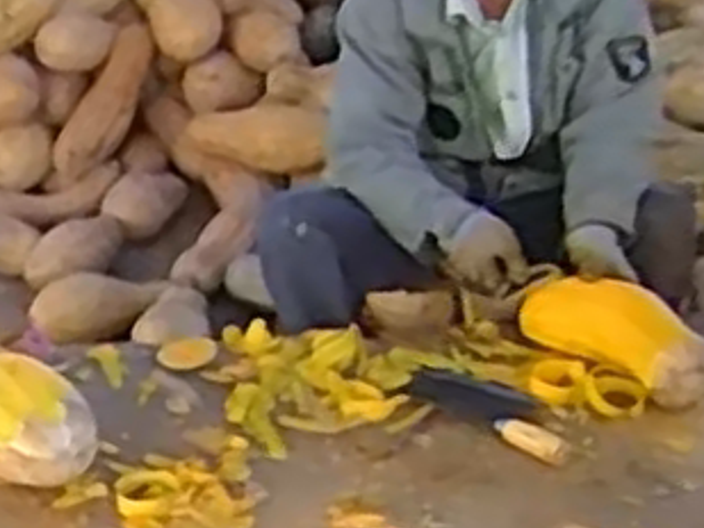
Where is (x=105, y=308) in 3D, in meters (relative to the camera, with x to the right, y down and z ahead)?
(-0.446, 0.080, 2.590)

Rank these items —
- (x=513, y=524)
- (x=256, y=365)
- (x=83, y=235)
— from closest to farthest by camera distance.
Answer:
(x=513, y=524)
(x=256, y=365)
(x=83, y=235)

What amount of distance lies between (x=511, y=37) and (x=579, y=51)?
0.102 metres

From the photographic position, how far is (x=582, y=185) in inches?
82.49

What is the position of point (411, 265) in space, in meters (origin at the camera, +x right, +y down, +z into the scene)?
(0.083, 0.002, 2.075)

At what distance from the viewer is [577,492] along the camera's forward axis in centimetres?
156.7

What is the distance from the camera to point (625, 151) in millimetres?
2086

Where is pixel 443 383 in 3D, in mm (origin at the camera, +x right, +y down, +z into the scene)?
(111, 147, 1777)

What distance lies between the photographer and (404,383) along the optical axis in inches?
70.29

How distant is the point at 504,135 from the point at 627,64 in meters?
0.209

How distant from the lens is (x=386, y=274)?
2.109m

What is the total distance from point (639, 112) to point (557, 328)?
39.7 cm

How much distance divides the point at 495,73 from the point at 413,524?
75.7 cm

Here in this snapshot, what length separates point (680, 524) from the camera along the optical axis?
1.505 metres

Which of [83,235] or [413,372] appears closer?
[413,372]

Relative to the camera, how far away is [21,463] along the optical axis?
1.541m

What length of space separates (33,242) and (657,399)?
159.9cm

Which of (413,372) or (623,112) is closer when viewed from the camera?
(413,372)

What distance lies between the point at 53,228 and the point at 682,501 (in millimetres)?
1705

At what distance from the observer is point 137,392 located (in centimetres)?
183.9

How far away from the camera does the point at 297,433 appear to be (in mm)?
1716

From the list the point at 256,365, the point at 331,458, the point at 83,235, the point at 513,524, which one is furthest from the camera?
the point at 83,235

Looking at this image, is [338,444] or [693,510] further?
[338,444]
